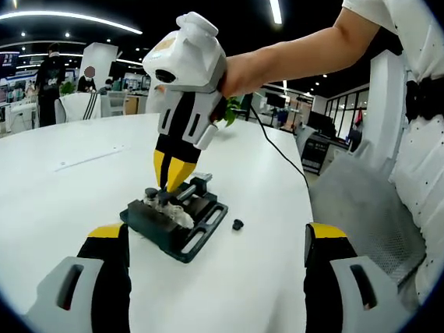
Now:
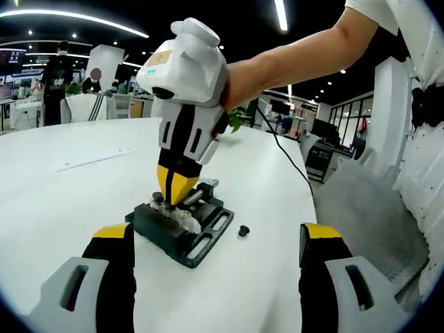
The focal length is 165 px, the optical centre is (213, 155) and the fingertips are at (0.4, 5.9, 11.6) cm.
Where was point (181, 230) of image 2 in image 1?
[173, 225]
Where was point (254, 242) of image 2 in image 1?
[248, 236]
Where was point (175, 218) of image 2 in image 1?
[168, 214]
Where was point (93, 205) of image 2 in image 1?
[89, 204]
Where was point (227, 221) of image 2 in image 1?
[221, 215]
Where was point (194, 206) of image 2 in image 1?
[187, 200]
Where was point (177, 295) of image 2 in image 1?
[172, 291]
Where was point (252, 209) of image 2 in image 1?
[247, 203]
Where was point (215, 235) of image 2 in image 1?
[209, 230]
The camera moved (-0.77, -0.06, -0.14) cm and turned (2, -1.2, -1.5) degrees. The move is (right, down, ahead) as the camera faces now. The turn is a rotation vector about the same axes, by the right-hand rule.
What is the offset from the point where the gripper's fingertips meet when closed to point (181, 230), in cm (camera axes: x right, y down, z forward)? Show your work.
In image 1: (173, 225)
Lens distortion: small
Corrected for the turn = (173, 225) rotated by (-2, 1.2, 1.5) degrees = (174, 230)
Disparity in x = 174 - 181 = -7 px, too small to triangulate
Depth ~ 19.1 cm
Right of the camera ~ -4.1 cm
Down from the camera ~ 9.5 cm
From the fingertips = (right, down, depth) - fingertips = (-4.1, 9.5, 19.1) - (0.4, 5.9, 11.6) = (-4.5, 3.6, 7.5) cm
Between the fingers? no
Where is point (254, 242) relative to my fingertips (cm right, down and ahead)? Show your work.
In image 1: (248, 236)
Lens distortion: too large to triangulate
Depth ~ 24.8 cm
Right of the camera ~ 7.0 cm
Down from the camera ~ 14.9 cm
From the fingertips = (right, down, depth) - fingertips = (7.0, 14.9, 24.8) - (0.4, 5.9, 11.6) = (6.6, 9.0, 13.2) cm
Between the fingers? no
